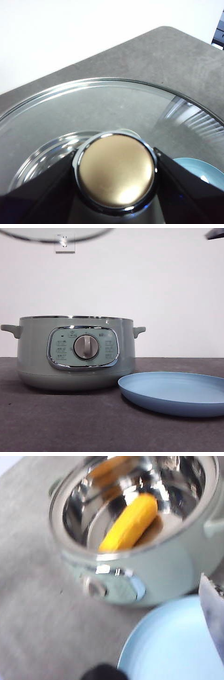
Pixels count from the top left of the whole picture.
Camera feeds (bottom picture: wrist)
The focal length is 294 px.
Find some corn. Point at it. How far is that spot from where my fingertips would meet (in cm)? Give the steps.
Where the fingertips would meet: at (99, 588), depth: about 13.4 cm
Corn: at (129, 522), depth: about 42.8 cm
Ahead = object depth - fingertip depth = 42.8 - 13.4 = 29.4 cm
Right of the fingertips: about 4.2 cm
Down from the fingertips: about -3.9 cm
Distance = sqrt(ahead^2 + right^2 + down^2) = sqrt(29.4^2 + 4.2^2 + (-3.9)^2) = 30.0 cm
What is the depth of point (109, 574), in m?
0.346
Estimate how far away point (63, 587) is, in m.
0.504
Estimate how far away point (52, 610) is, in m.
0.483
